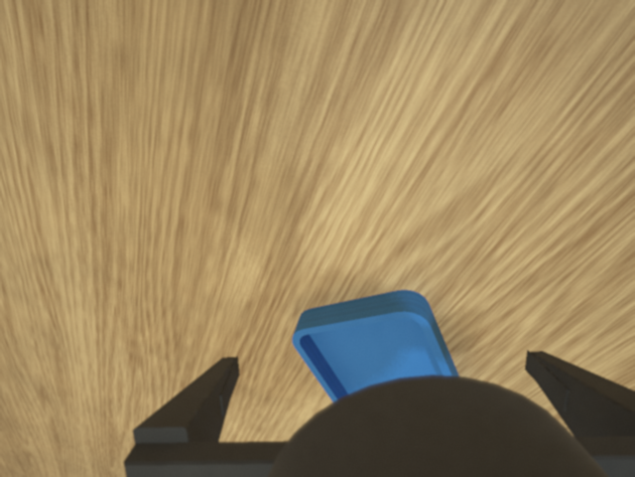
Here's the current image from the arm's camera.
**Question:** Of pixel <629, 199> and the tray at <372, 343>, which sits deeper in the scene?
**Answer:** the tray at <372, 343>

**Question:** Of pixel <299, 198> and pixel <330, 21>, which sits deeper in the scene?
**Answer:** pixel <299, 198>

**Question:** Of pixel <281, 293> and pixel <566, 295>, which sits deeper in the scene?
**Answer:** pixel <281, 293>

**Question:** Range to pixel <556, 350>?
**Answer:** approx. 17 cm

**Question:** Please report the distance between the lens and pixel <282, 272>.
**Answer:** approx. 18 cm

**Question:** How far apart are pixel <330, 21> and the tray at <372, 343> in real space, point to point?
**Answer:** approx. 15 cm

